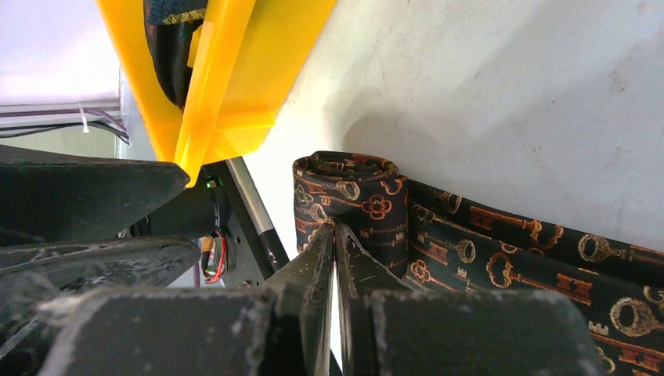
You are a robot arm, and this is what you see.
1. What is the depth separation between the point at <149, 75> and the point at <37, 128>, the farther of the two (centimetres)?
28.2
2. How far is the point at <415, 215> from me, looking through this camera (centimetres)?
14.0
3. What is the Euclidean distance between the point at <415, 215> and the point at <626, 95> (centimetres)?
7.7
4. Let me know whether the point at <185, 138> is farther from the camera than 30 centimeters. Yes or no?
No
